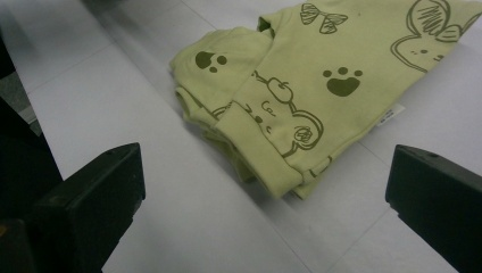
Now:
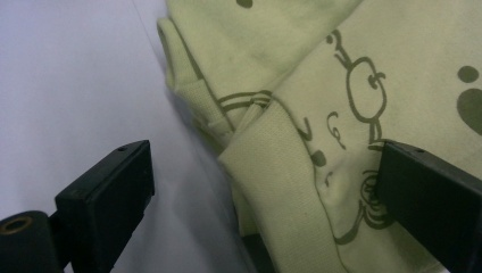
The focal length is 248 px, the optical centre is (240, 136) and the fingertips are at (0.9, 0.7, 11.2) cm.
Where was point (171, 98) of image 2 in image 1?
[187, 128]
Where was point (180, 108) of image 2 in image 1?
[193, 131]
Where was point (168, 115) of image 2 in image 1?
[187, 137]
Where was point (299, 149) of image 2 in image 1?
[248, 117]
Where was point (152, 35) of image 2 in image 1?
[169, 100]
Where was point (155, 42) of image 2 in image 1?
[172, 103]
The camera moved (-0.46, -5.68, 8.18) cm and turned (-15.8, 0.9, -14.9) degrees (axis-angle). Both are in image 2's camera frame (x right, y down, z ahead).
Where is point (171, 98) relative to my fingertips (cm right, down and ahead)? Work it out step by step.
Match in image 1: (187, 128)
Lens distortion: small
Corrected for the turn = (187, 128) rotated by (15.8, -0.9, 14.9) degrees = (193, 43)
Parallax in y = 43 - 98 = -55 px
Pixels from centre = 43 - 136 = -93 px
Depth = (focal length * move down - pixels from centre * move ahead) / parallax = (248 * (-5.68) - (-93) * 8.18) / (-55) = (-1408.64 - (-760.74)) / (-55) = -647.9 / (-55) = 11.8 cm
Right of the camera = (x - centre x) * depth / focal length = (171 - 240) * 11.8 / 248 = -3.3 cm
Down from the camera = (y - centre y) * depth / focal length = (98 - 136) * 11.8 / 248 = -1.8 cm
From the fingertips = (right, down, depth) - fingertips = (-3.3, -1.8, 11.8) - (0.9, 0.7, 11.2) = (-4.2, -2.5, 0.6) cm
Would the fingertips close on that exact spot? no
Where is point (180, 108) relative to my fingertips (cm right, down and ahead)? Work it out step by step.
Match in image 1: (193, 131)
Lens distortion: small
Corrected for the turn = (193, 131) rotated by (15.8, -0.9, 14.9) degrees = (199, 48)
Parallax in y = 48 - 108 = -60 px
Pixels from centre = 48 - 136 = -88 px
Depth = (focal length * move down - pixels from centre * move ahead) / parallax = (248 * (-5.68) - (-88) * 8.18) / (-60) = (-1408.64 - (-719.84)) / (-60) = -688.8 / (-60) = 11.5 cm
Right of the camera = (x - centre x) * depth / focal length = (180 - 240) * 11.5 / 248 = -2.8 cm
Down from the camera = (y - centre y) * depth / focal length = (108 - 136) * 11.5 / 248 = -1.3 cm
From the fingertips = (right, down, depth) - fingertips = (-2.8, -1.3, 11.5) - (0.9, 0.7, 11.2) = (-3.7, -2.0, 0.3) cm
Would the fingertips close on that exact spot? maybe
